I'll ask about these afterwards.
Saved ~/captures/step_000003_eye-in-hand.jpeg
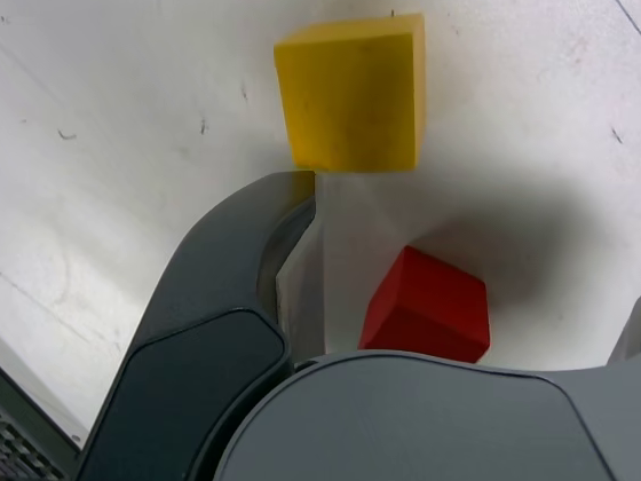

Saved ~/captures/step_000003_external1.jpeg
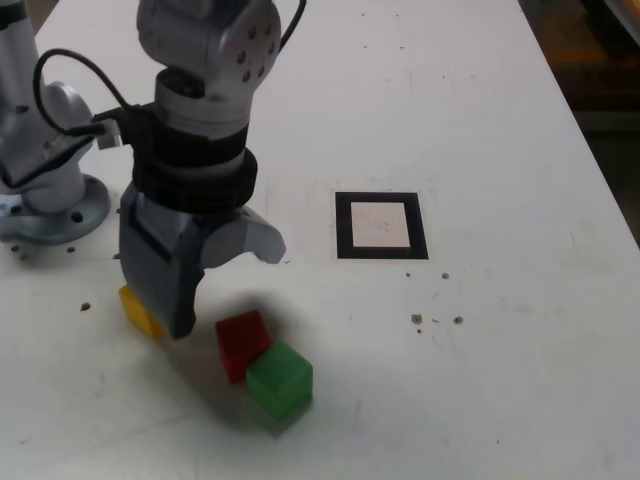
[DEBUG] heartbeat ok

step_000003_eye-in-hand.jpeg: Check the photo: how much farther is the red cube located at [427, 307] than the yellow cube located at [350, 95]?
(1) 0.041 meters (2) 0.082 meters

1

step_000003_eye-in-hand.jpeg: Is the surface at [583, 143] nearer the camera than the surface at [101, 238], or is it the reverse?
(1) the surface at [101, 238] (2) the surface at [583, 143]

2

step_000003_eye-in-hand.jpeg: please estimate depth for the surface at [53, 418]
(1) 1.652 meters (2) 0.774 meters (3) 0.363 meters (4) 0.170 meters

3

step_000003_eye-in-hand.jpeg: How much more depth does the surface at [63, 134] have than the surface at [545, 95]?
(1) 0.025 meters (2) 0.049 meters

2

